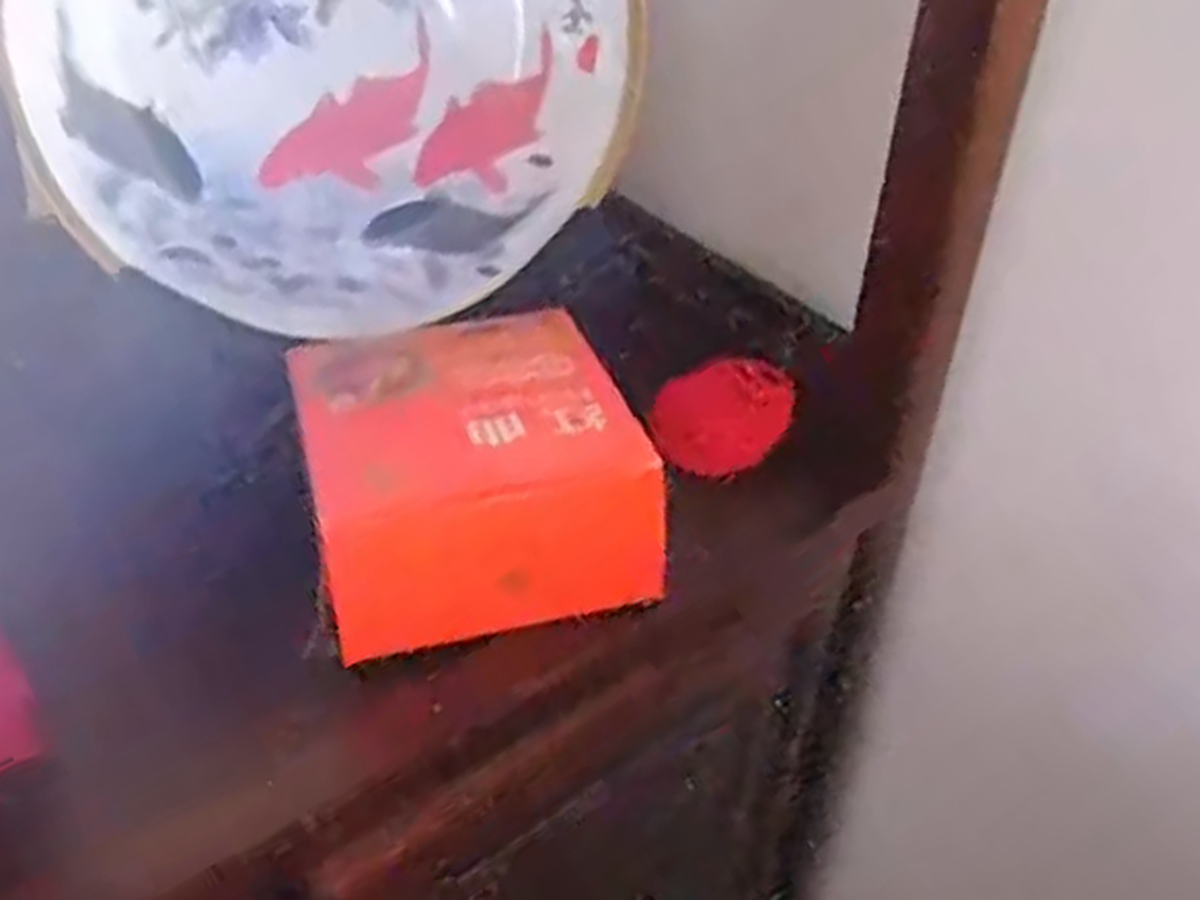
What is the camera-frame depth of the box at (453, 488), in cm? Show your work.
Opposite edges: (313, 514), (660, 456)
Physical size parallel to the image plane: about 13.4 cm
Apparent size = sqrt((660 - 313)^2 + (514 - 456)^2) = 352 px
Focal length: about 1270 px
Depth = focal length * physical size / apparent size = 1270 * 13.4 / 352 = 48.3 cm
